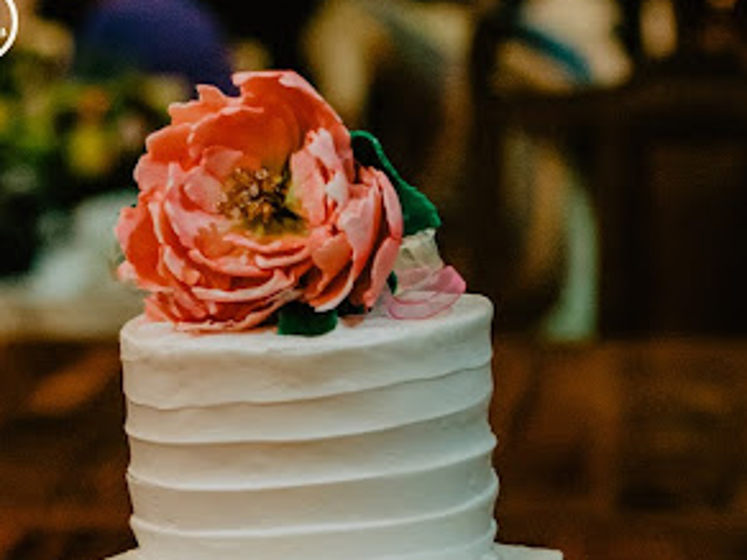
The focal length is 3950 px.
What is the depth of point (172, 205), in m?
1.63
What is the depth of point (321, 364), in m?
1.64
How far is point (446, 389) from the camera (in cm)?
167.2
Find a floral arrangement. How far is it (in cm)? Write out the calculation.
Position in the image: (275, 216)
Endpoints: (139, 187), (461, 280)
Size in the image = √((461 - 139)² + (280 - 187)²) = 335 px
Actual size ≈ 13.9 cm
Depth = focal length × actual size / size in the image = 3950 × 13.9 / 335 = 163.9 cm
